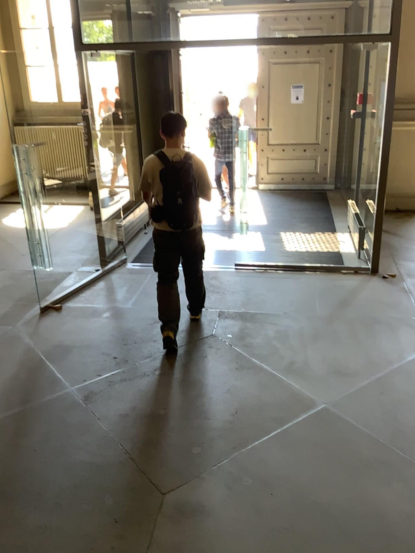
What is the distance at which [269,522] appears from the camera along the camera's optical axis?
2612mm

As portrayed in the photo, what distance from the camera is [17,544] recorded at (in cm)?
255

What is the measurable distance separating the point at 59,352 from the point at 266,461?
1.95m

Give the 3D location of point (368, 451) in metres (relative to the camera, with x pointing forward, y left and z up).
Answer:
(3.04, -0.92, -1.01)

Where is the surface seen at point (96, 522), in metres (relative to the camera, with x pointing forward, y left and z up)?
(2.65, 0.55, -1.22)

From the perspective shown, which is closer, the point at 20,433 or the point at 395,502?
the point at 395,502

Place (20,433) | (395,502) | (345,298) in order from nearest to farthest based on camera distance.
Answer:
1. (395,502)
2. (20,433)
3. (345,298)

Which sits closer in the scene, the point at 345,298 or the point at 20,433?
the point at 20,433

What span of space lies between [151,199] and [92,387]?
144 cm

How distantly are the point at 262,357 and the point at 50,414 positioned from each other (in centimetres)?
158

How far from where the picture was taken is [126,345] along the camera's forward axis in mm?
4268

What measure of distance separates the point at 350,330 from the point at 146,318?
69.7 inches

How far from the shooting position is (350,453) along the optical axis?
303 cm

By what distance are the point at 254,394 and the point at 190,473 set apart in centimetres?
84

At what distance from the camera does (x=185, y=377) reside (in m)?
3.84

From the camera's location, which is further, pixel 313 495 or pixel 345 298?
pixel 345 298

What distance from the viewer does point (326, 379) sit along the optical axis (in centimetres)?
373

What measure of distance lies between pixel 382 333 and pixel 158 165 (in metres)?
2.26

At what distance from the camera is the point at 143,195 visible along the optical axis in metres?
4.03

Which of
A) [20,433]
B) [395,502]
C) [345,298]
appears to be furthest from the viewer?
[345,298]

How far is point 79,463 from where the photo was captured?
119 inches

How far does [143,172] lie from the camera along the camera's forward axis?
401cm

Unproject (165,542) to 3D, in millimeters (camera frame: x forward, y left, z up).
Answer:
(2527, 197, -1259)
